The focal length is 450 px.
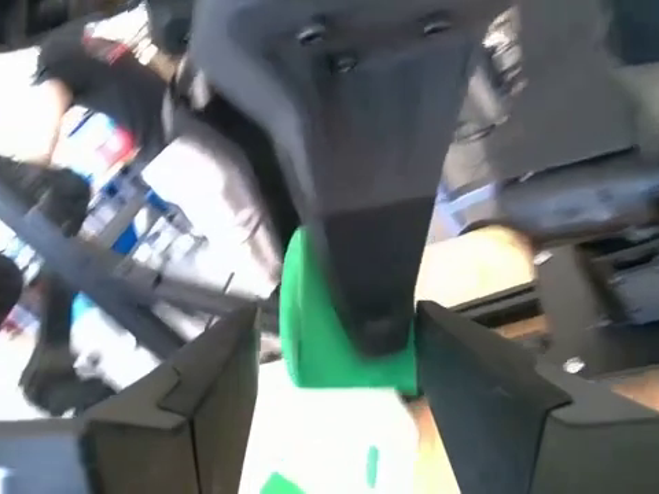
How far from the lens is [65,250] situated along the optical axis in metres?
0.337

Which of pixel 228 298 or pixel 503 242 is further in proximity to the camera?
pixel 503 242

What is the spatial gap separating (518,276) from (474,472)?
1.135ft

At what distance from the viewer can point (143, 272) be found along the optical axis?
1.135 feet

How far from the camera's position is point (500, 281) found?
0.408 meters

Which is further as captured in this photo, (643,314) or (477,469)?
(643,314)

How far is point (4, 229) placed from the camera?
1.111ft

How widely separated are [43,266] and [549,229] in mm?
371

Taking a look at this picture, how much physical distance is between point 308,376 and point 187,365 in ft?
0.156

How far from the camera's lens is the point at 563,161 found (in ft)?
0.748

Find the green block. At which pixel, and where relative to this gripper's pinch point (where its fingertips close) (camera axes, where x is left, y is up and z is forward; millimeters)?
(310, 336), offset (9, -4, 2)

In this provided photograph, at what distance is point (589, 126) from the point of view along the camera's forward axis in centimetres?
22.3

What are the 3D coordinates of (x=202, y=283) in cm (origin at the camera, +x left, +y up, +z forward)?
(10.4, -3.0, 35.7)

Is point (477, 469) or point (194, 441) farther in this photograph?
point (477, 469)

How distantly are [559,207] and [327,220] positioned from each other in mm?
178

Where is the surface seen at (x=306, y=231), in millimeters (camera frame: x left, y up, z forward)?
(6, 4, 107)

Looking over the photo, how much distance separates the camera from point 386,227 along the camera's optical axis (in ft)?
0.339

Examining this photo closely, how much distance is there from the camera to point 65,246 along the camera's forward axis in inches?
13.25
